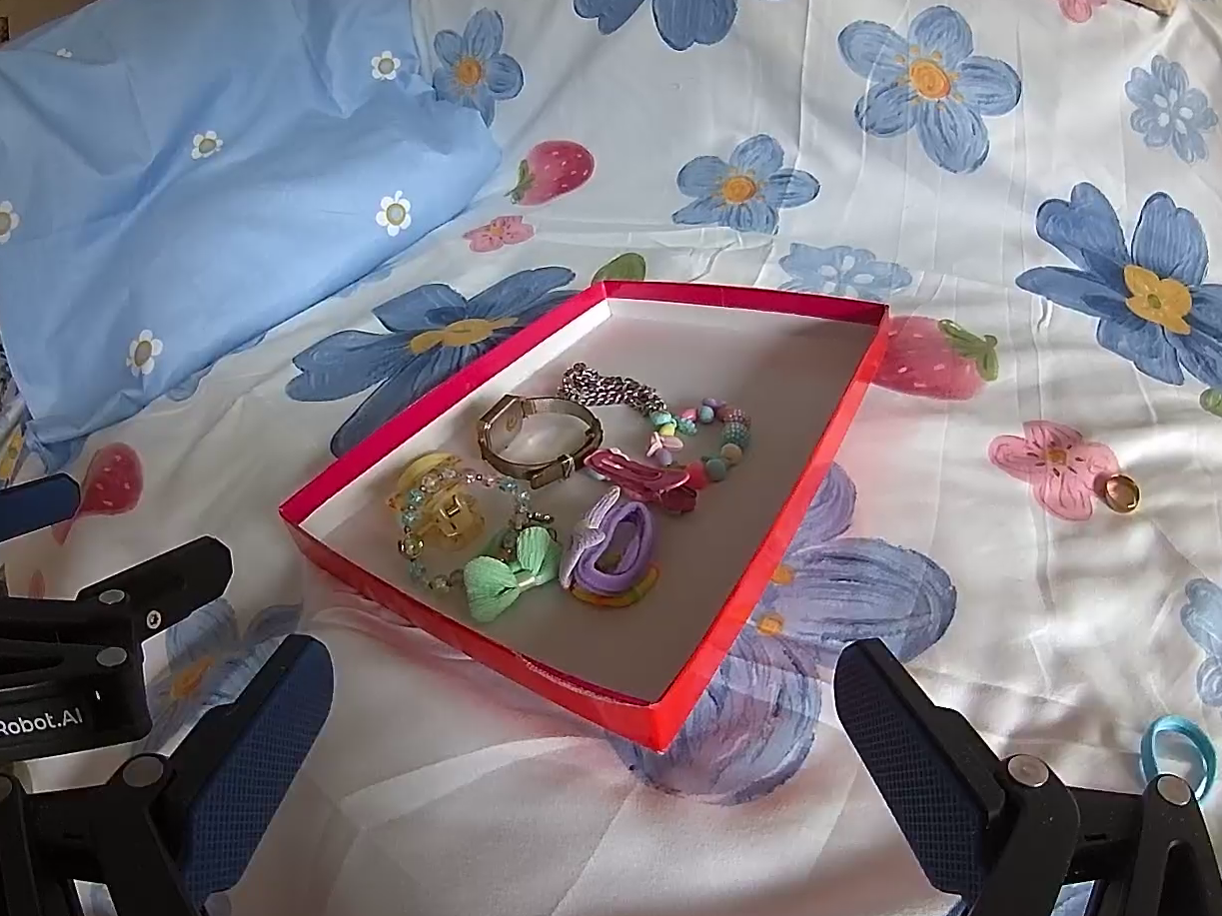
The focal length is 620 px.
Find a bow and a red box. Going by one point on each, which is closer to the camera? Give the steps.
Bow: at (492, 582), depth ~ 22.7 cm
Red box: at (629, 673), depth ~ 19.6 cm
Comparison: 19.6 < 22.7
Closer to the camera: red box
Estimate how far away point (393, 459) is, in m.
0.328
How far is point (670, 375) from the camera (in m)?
0.361
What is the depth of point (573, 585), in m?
0.230
